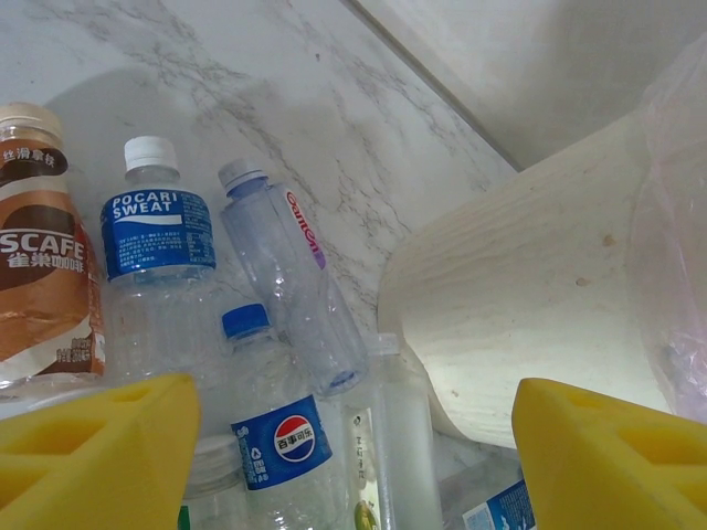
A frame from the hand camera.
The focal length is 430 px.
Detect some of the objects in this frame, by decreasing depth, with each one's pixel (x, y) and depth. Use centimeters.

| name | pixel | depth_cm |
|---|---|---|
| clear plastic bottle | [390, 452] | 34.9 |
| clear plastic bottle | [470, 497] | 34.8 |
| clear plastic bottle | [284, 261] | 30.5 |
| white trash bin | [526, 278] | 26.0 |
| clear plastic bottle | [294, 481] | 25.9 |
| clear plastic bottle | [215, 496] | 24.6 |
| clear plastic bottle | [157, 233] | 24.5 |
| brown coffee bottle | [51, 320] | 20.7 |
| clear plastic bag | [667, 260] | 19.3 |

